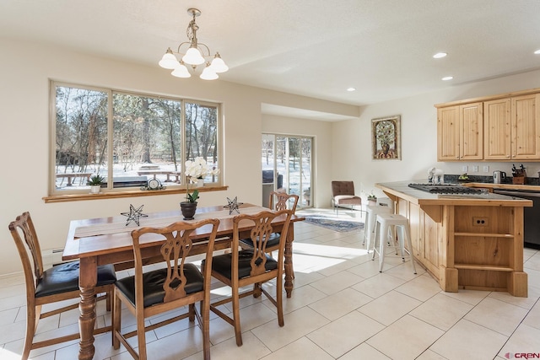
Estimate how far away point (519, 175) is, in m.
4.391
